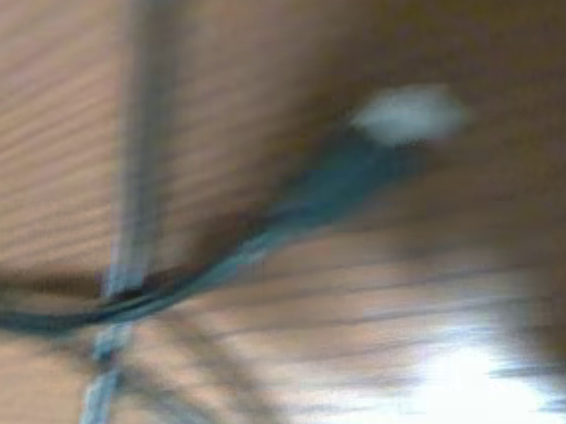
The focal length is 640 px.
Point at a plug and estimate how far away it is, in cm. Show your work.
Location: (409, 117)
Edges: (294, 233), (441, 87)
Size in pixels = √((441 − 294)² + (233 − 87)²) = 207 px
Real size ≈ 3.1 cm
Depth = focal length × real size / size in pixels = 640 × 3.1 / 207 = 9.6 cm
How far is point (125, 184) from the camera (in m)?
0.12
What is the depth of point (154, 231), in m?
0.12
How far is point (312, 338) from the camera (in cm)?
10.9
